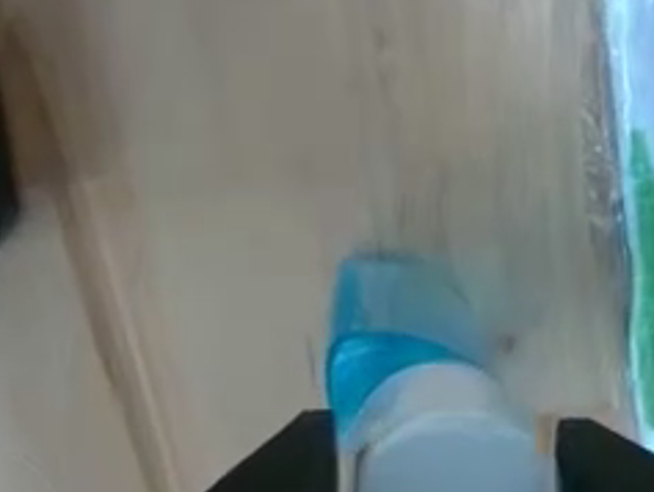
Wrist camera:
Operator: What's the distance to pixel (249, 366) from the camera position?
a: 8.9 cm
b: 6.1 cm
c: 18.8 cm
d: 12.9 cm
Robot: c
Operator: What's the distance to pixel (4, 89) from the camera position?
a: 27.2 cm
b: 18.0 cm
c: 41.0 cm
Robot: b
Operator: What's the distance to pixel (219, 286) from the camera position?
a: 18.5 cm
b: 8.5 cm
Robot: a
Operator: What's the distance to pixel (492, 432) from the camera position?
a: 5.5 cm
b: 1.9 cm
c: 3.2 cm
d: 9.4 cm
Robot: d
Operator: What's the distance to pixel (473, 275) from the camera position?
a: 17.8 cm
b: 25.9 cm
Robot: a
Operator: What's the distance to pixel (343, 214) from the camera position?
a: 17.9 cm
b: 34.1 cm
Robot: a
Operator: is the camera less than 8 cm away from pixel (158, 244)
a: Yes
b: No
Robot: b
